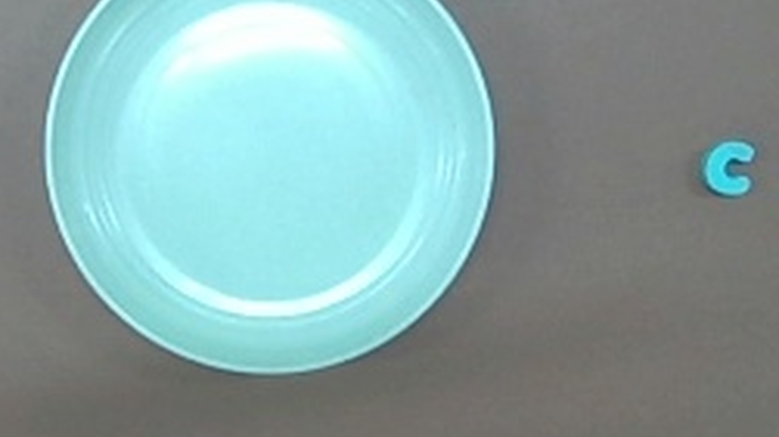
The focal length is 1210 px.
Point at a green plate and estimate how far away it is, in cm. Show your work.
Pixel: (268, 125)
Opposite edges: (48, 150), (491, 150)
Size in pixels = 491 − 48 = 443 px
Actual size ≈ 19.6 cm
Distance from the camera = focal length × actual size / size in pixels = 1210 × 19.6 / 443 = 53.5 cm
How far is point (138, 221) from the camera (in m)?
0.551
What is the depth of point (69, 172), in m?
0.535
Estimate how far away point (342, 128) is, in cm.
54.8
